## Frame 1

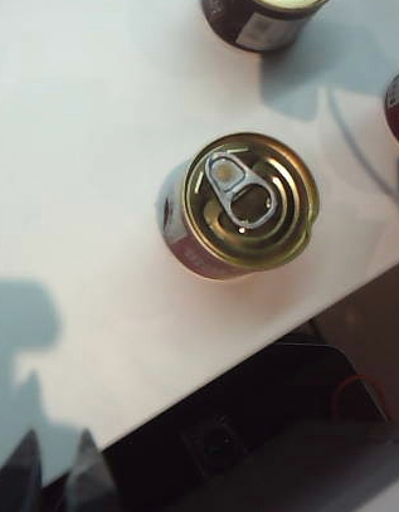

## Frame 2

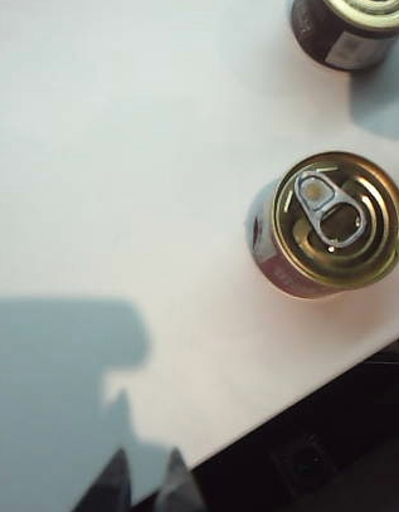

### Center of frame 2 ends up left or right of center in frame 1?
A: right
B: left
B

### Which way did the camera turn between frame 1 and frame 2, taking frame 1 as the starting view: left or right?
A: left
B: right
A

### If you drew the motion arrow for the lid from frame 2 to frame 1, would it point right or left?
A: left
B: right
A

